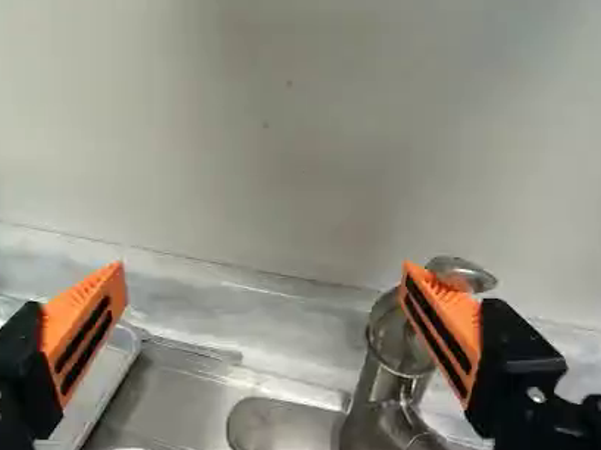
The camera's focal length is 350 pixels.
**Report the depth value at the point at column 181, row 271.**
0.384 metres

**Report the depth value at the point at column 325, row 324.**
0.380 metres

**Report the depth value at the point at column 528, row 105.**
0.250 metres

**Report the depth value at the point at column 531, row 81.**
0.240 metres

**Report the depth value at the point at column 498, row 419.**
0.119 metres

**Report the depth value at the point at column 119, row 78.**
0.276 metres

